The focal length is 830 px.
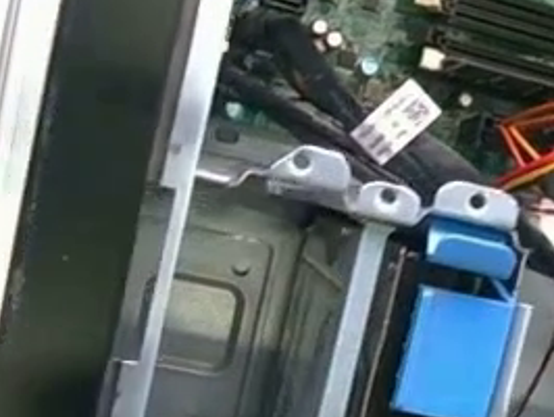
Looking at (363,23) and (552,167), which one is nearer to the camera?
(552,167)

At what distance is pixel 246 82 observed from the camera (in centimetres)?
24.5

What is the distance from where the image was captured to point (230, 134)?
1.006ft

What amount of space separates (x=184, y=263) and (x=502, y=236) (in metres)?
0.167

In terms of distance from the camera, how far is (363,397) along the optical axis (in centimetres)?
16.7

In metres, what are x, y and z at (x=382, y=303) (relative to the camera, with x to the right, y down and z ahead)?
(0.022, 0.019, 0.168)

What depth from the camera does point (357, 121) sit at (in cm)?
23.5

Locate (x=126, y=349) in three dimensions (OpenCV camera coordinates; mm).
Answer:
(-27, 25, 148)

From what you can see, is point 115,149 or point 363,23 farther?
point 363,23

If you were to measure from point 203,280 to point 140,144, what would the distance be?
175 mm

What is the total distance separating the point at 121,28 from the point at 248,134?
0.552 feet

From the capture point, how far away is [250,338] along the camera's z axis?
315 mm

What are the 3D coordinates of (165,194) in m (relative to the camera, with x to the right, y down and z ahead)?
(-0.019, -0.002, 0.147)

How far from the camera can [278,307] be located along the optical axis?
0.317 meters

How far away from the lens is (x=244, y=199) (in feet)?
1.021

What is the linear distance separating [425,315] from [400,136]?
3.17 inches

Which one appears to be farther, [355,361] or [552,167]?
[552,167]

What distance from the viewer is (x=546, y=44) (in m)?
0.301

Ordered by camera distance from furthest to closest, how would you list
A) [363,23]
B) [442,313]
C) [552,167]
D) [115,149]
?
[363,23] → [552,167] → [442,313] → [115,149]

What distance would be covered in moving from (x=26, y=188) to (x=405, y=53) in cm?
19.2

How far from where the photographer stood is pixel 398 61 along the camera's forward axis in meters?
0.302

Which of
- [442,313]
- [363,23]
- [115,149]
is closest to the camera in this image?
[115,149]

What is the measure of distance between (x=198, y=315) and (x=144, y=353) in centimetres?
16.4
